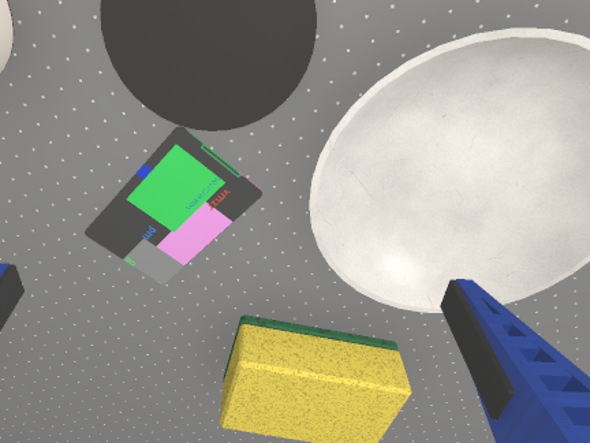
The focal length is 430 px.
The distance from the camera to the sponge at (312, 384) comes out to 9.7 in.
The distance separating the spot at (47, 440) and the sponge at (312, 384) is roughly 9.5 in.
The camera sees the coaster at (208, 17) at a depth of 6.3 in.
